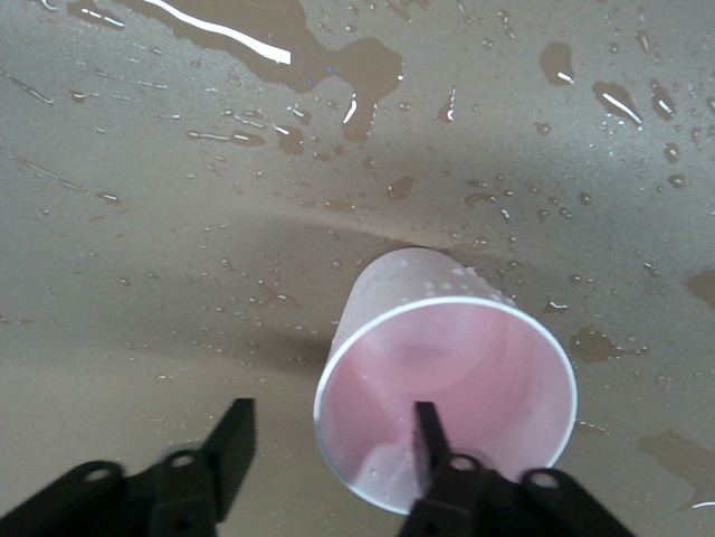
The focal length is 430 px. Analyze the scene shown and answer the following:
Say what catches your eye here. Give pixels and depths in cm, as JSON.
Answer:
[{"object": "pink cup", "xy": [447, 392], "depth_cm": 18.8}]

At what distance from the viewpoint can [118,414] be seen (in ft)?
0.740

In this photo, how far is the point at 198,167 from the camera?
0.183 m

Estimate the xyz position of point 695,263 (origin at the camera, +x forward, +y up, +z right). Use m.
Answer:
(0.200, 0.005, 0.156)

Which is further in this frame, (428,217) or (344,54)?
(428,217)

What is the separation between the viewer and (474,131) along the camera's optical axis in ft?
0.586

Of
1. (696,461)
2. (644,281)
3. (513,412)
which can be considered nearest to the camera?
(513,412)

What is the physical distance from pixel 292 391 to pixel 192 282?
0.241 ft

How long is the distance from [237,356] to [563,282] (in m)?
0.161

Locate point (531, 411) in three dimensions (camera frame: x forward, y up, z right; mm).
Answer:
(144, -46, 57)

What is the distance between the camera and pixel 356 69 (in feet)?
0.559

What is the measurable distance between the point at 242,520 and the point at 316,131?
22.2 centimetres

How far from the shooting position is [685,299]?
20.6cm

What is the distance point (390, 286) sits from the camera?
0.451 ft

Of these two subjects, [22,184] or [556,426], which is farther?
[22,184]

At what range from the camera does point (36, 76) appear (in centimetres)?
17.0

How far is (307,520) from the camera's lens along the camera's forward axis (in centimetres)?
25.3

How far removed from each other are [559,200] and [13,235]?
0.243m
